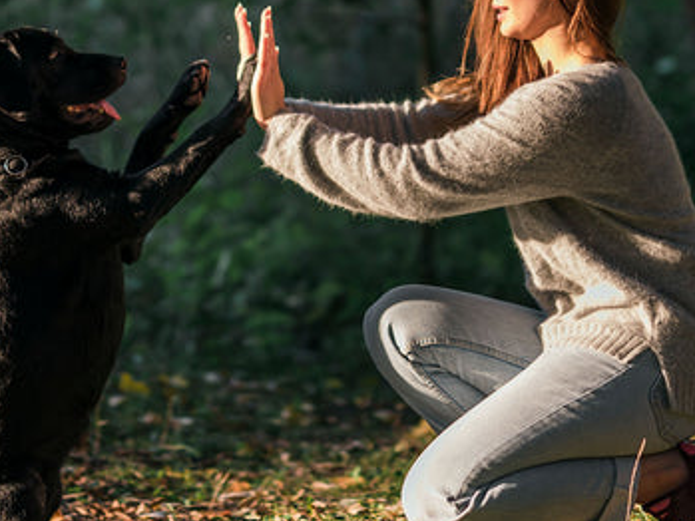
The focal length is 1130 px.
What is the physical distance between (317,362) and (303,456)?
1.67 meters

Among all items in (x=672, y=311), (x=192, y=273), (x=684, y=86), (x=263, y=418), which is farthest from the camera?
(x=684, y=86)

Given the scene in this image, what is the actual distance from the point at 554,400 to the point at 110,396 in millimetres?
2860

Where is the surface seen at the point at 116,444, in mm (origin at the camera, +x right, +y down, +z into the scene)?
(-879, 701, 4287)

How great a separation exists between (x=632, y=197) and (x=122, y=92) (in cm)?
711

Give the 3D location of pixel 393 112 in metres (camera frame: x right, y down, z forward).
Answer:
(0.12, -0.38, 2.86)

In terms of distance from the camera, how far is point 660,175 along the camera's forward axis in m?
2.48

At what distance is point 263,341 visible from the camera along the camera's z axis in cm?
599

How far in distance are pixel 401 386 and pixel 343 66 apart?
7179 millimetres

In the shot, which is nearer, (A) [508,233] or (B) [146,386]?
(B) [146,386]

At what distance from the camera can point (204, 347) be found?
5995 millimetres

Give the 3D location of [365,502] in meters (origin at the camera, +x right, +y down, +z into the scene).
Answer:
(0.05, 0.74, 3.44)

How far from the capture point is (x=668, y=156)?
251 cm

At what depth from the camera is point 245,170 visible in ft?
24.7

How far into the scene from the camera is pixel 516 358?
2.81 metres

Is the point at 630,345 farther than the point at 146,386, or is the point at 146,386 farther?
the point at 146,386

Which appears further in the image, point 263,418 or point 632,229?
point 263,418

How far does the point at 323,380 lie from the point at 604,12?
337 centimetres

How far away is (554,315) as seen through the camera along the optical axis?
2.75 metres

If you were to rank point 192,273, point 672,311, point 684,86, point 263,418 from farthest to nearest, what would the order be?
point 684,86 > point 192,273 > point 263,418 > point 672,311

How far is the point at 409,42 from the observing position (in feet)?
33.2

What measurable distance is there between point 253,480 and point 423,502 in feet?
5.09

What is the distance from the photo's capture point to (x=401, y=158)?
2458 mm
